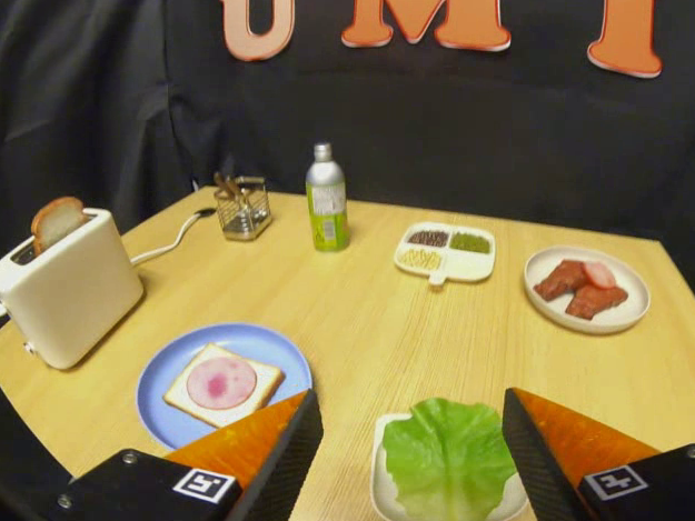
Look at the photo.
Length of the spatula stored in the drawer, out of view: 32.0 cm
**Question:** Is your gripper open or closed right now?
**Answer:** It is open.

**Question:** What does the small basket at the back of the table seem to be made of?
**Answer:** It seems to be made of metal wire.

**Question:** What's the depth of the green bottle at (x=328, y=200) in this frame?
**Answer:** around 56.2 centimeters

**Question:** From the camera, how far is the wooden table at (x=360, y=323)?
**Answer:** around 46.1 centimeters

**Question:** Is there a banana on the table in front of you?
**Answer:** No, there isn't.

**Question:** Compute the depth of the small white tray at (x=385, y=501) in camera coordinates.
**Answer:** around 23.7 centimeters

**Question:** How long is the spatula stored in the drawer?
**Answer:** The spatula in the drawer is 32.0 cm long.

